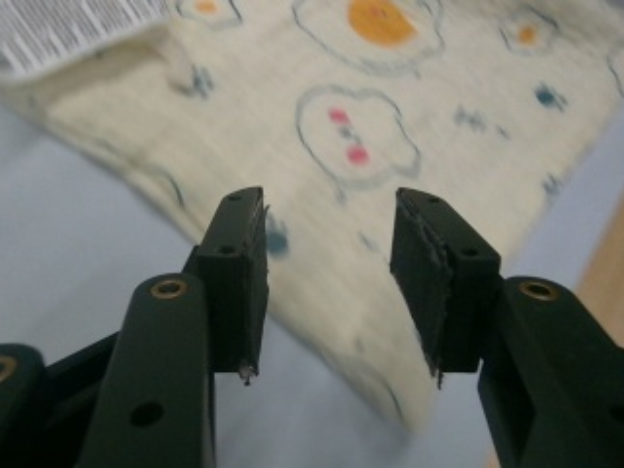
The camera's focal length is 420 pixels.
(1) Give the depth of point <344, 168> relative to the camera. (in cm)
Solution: 17.2
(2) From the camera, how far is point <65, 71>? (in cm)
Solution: 16.8
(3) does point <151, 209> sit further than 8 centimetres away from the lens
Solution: yes
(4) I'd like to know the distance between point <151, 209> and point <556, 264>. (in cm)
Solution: 16.0
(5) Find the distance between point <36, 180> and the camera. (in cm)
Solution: 14.6
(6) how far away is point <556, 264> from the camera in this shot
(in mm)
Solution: 173
